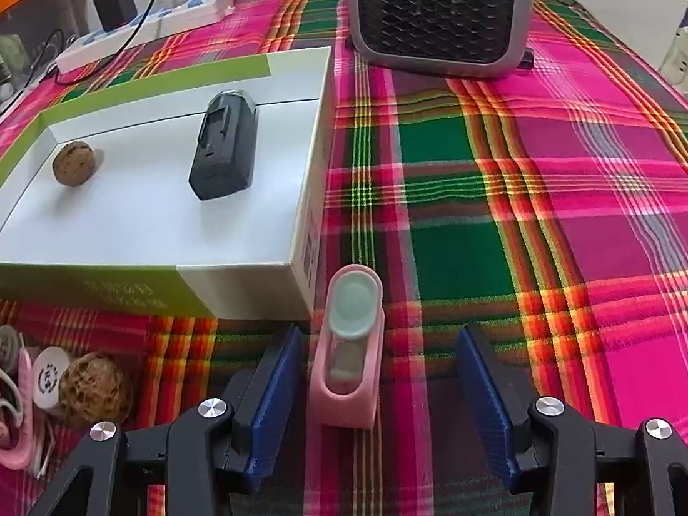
- how wide would u say the pink clip at (349, 348) is
Answer in cm. Roughly is fine. Use a full sentence.
- The pink clip at (349, 348) is approximately 2 cm in width.
- How far would I have to move to get from the pink-and-green plaid cloth at (561, 204) to the pink clip at (349, 348) in a straight line, in cm? Roughly is fine. Use a full sentence.
- Measured in 3D, the distance from the pink-and-green plaid cloth at (561, 204) to the pink clip at (349, 348) is 12 cm.
- The pink-and-green plaid cloth at (561, 204) — depth, in cm? Roughly is fine. Use a full sentence.
- The pink-and-green plaid cloth at (561, 204) has a depth from the camera of 16 cm.
- Depth to the pink clip at (349, 348), please. Answer in cm. Roughly is fine. Use a full sentence.
- Relative to the camera, the pink clip at (349, 348) sits at a depth of 11 cm.
